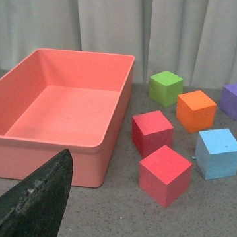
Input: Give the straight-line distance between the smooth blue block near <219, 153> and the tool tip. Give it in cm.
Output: The Euclidean distance from the gripper fingertips to the smooth blue block near <219, 153> is 34.1 cm.
